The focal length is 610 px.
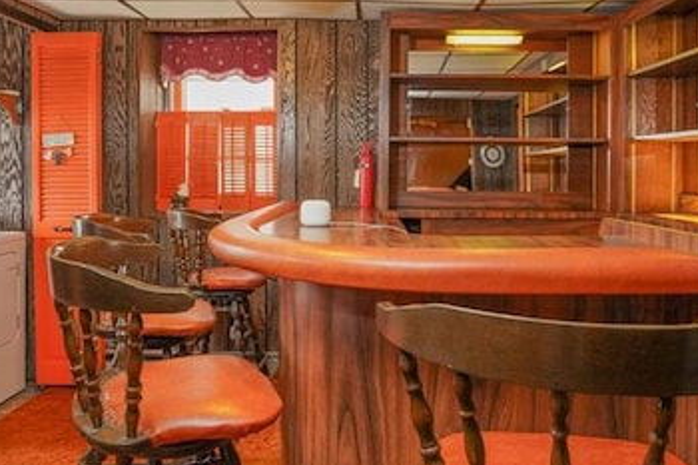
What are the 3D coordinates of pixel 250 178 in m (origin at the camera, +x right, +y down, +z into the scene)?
(-0.63, -0.36, 3.91)

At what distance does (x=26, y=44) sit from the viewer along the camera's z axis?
3672mm

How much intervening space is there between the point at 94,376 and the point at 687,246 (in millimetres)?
1477

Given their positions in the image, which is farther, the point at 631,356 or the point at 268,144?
the point at 268,144

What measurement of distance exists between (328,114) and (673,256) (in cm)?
270

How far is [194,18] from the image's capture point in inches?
150

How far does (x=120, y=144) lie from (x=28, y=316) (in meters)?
1.14

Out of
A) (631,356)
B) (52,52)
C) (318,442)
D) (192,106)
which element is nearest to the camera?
(631,356)

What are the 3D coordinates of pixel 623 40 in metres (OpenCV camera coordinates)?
(1.57, -1.09, 3.32)

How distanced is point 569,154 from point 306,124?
5.45 feet

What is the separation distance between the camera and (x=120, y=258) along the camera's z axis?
2.02 meters

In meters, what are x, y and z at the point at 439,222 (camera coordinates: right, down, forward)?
(0.54, -0.07, 3.62)

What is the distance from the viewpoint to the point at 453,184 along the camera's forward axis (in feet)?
12.7

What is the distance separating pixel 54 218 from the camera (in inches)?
141

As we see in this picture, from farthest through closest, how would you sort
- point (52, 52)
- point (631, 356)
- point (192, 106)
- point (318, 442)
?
1. point (192, 106)
2. point (52, 52)
3. point (318, 442)
4. point (631, 356)

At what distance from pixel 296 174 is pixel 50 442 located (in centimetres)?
191

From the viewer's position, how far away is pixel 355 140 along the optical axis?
151 inches

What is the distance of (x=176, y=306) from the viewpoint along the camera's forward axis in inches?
55.0

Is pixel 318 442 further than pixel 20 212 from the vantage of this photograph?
No

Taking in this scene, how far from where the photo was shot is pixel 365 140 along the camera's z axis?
3.82 m

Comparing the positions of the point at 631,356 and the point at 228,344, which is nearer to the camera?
the point at 631,356

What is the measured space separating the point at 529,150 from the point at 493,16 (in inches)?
35.2

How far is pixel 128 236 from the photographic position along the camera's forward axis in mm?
2479
